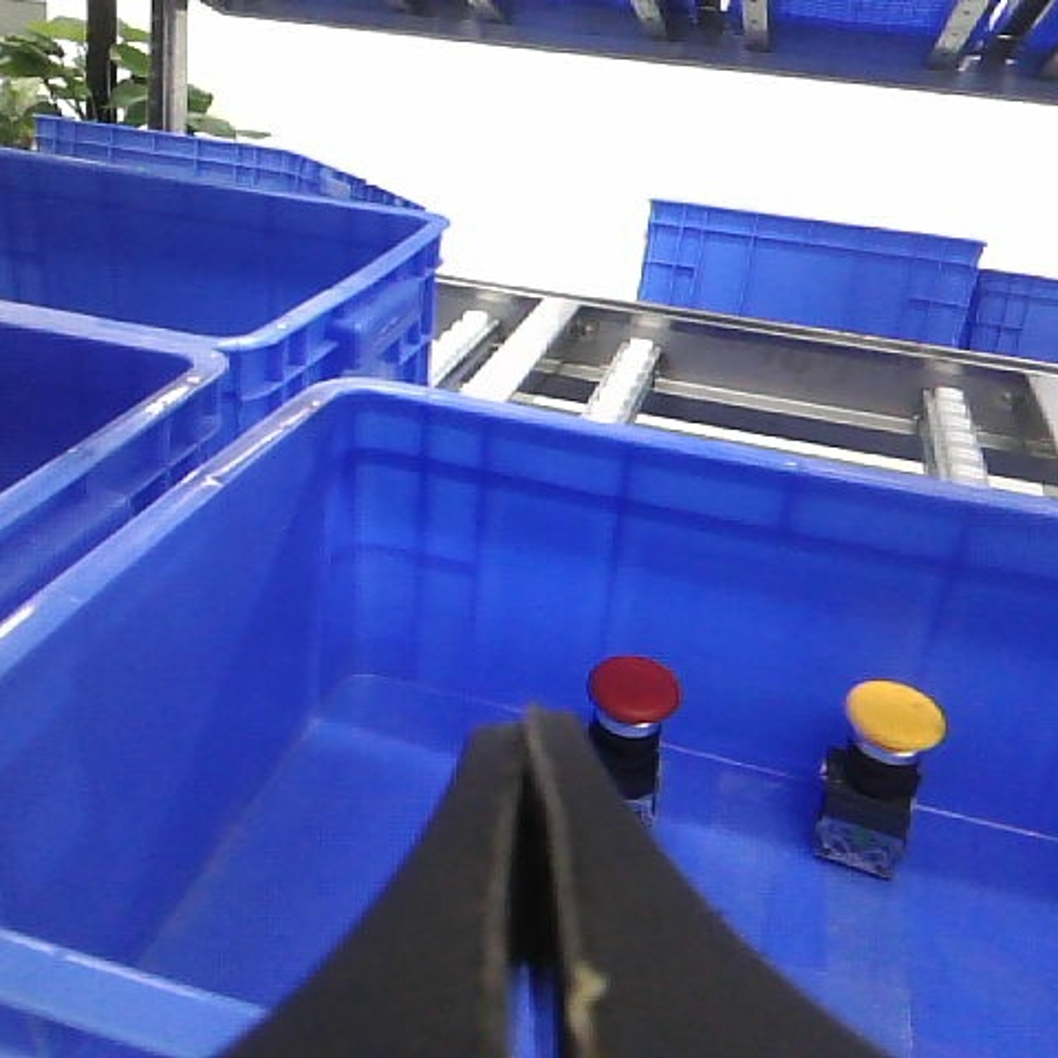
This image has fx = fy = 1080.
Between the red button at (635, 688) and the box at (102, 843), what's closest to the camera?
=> The box
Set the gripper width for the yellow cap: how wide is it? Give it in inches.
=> 1.5 in
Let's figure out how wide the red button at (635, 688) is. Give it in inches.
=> 1.4 in
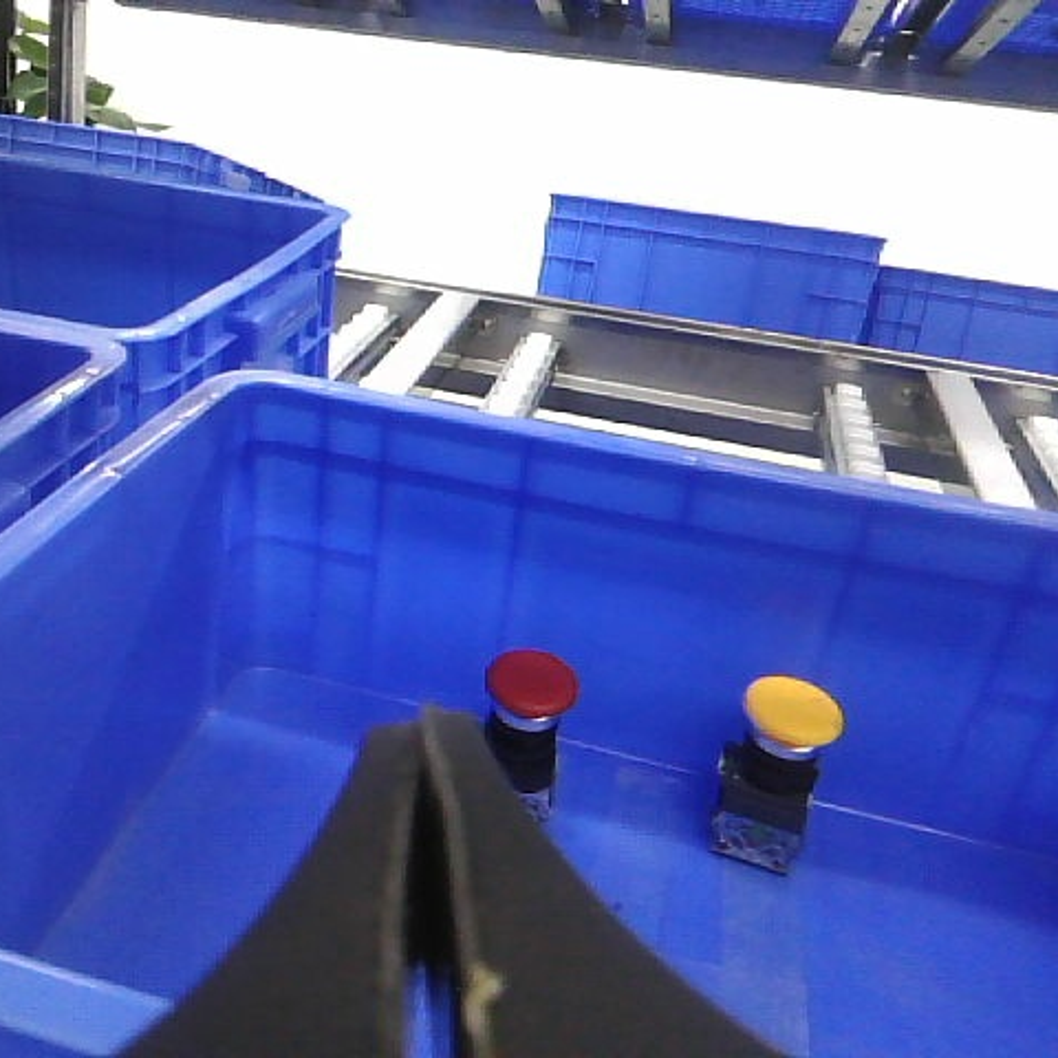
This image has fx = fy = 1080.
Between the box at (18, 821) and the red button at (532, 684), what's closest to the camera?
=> The box
